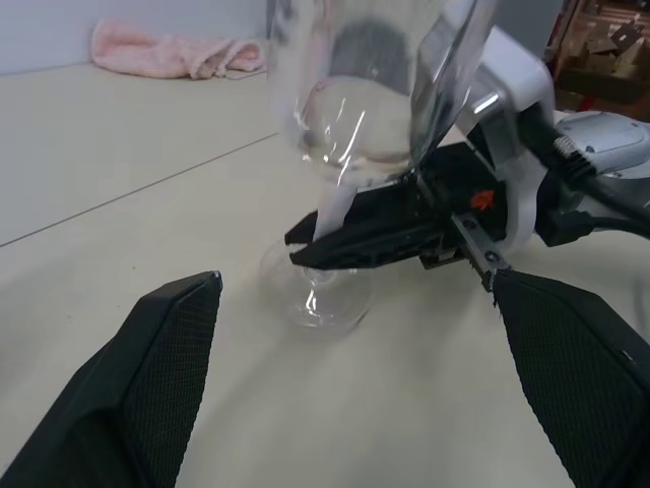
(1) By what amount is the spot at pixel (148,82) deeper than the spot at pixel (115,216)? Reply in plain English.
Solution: 27.7 cm, approximately.
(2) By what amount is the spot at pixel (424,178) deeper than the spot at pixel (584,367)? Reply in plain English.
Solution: 13.0 cm, approximately.
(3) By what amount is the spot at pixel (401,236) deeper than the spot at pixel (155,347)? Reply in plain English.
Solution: 12.3 cm, approximately.
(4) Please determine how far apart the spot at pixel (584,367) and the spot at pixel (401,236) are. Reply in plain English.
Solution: Roughly 12.4 cm in a straight line.
